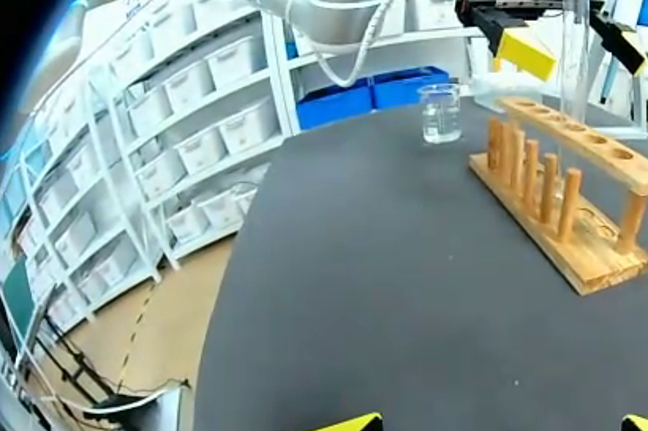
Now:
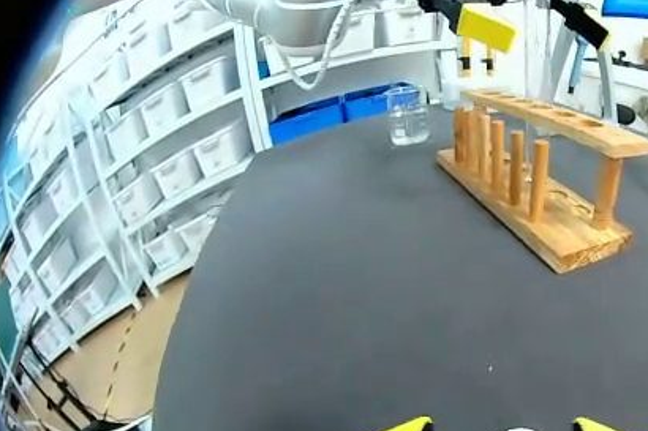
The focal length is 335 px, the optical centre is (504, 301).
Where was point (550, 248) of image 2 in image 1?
[575, 271]
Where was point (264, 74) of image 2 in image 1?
[292, 55]
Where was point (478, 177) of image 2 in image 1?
[510, 189]
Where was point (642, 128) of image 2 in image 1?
out of view
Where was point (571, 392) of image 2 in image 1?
[584, 408]
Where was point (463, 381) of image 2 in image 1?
[491, 392]
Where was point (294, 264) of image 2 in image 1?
[331, 266]
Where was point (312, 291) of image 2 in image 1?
[349, 295]
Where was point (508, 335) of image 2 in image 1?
[532, 352]
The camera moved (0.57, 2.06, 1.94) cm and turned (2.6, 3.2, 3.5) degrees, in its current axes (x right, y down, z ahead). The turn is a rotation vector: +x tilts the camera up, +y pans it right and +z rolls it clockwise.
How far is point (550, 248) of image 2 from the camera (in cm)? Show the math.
Match in image 1: (575, 271)
Lens distortion: small
With the camera's turn undone = (575, 271) rotated by (-2.6, -3.2, -3.5) degrees = (554, 283)
Shift in y = 283 - 248 = 35 px
Pixels from centre = 283 - 301 = -18 px
Depth = (focal length * move down - pixels from centre * move ahead) / shift = (335 * 2.06 - (-18) * 1.94) / 35 = (690.1 - (-34.92)) / 35 = 725.02 / 35 = 20.7 cm
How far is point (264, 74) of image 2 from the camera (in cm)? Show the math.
Match in image 1: (292, 55)
Lens distortion: too large to triangulate
Estimated depth ≈ 109.0 cm
